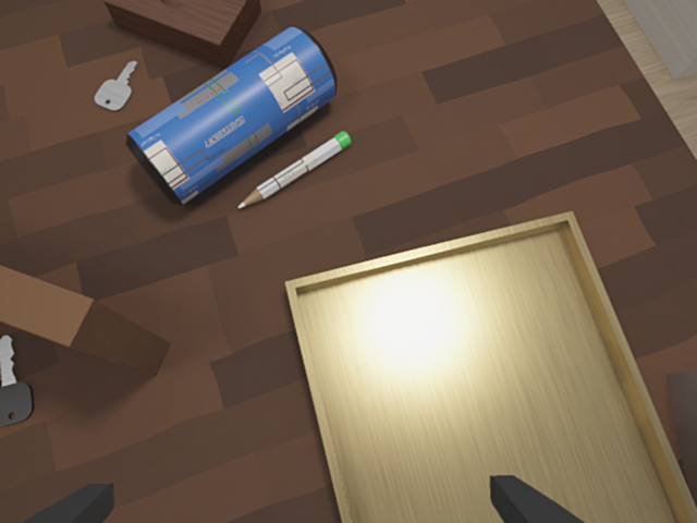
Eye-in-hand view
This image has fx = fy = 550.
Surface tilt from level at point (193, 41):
89 degrees
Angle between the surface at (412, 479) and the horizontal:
0 degrees
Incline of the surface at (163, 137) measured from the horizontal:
4 degrees
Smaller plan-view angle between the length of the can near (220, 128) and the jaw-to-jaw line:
39 degrees
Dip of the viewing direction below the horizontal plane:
72 degrees
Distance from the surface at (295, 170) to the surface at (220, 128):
0.058 meters
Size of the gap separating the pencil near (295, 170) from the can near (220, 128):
0.018 meters
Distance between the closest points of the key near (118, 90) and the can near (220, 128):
0.048 meters
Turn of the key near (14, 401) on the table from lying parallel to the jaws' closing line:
76 degrees
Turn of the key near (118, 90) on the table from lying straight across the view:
66 degrees
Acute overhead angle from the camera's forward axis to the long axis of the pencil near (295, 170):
50 degrees
